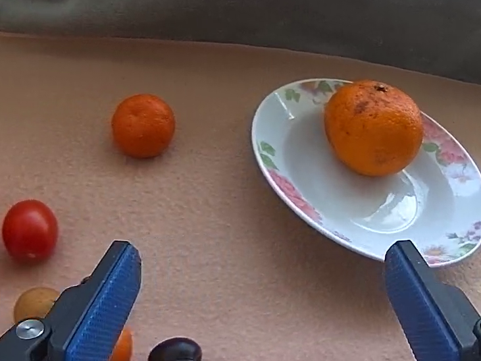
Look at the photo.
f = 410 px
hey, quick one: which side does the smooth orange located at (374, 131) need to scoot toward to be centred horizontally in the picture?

left

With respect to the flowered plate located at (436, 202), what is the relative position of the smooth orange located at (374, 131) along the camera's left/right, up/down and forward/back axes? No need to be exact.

left: 0.06 m, up: 0.05 m, back: 0.02 m

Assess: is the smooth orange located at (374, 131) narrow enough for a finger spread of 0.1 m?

yes

